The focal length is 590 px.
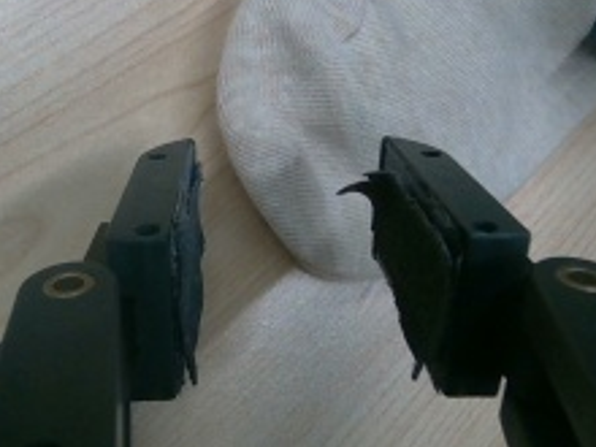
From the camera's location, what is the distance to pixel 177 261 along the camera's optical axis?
0.077 metres

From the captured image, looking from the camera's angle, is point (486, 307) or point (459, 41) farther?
point (459, 41)

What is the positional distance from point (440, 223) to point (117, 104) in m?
0.066

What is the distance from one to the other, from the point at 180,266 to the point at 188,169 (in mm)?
19

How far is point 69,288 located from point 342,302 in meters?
0.071

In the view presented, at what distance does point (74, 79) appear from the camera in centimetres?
10.9

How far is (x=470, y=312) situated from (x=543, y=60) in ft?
0.338

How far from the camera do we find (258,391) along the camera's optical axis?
0.393ft

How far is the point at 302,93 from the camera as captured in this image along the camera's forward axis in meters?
0.123

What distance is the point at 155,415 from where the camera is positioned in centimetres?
11.1

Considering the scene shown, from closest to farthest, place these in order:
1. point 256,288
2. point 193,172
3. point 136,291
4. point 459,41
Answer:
point 136,291
point 193,172
point 256,288
point 459,41

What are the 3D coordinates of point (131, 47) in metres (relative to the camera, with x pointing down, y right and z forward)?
(-0.035, -0.033, 0.113)

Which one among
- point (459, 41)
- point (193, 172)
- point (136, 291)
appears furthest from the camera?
point (459, 41)

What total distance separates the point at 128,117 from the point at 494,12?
97 mm

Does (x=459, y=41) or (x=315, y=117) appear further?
(x=459, y=41)

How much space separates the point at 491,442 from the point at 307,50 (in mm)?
99

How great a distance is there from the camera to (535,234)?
0.499ft

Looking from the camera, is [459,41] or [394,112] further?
[459,41]

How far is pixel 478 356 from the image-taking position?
0.082m

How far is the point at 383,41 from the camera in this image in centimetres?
13.3

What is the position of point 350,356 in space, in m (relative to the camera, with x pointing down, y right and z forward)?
(0.028, 0.011, 0.129)

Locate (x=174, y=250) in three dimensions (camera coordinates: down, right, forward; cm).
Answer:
(0.4, -1.6, 7.6)

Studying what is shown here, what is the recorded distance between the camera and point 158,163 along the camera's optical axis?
3.60 inches
